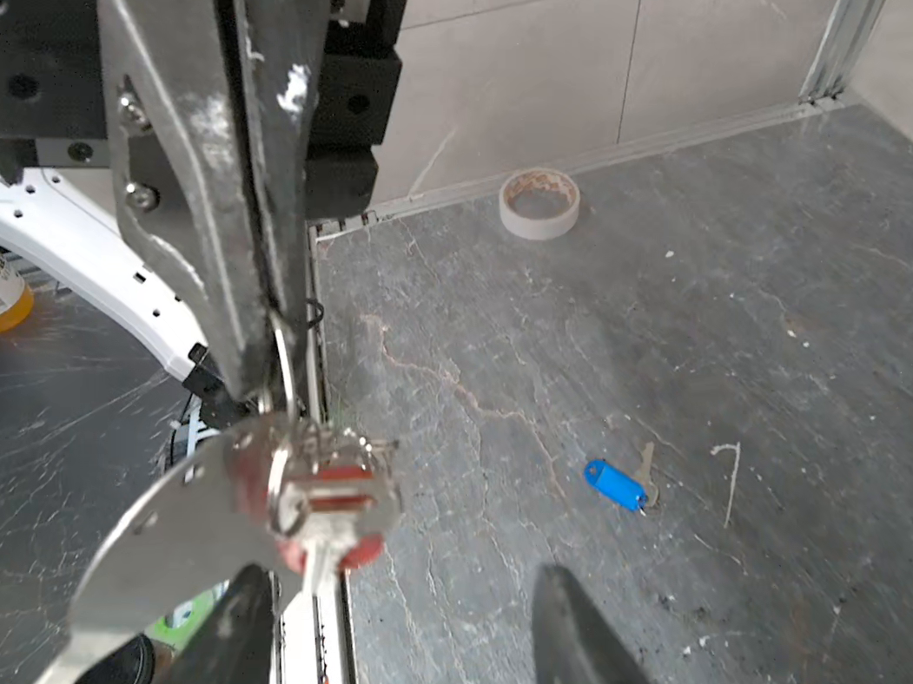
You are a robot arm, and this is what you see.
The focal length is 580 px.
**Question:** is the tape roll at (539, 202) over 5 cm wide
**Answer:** Yes.

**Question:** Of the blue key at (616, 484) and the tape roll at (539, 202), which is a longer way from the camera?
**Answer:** tape roll

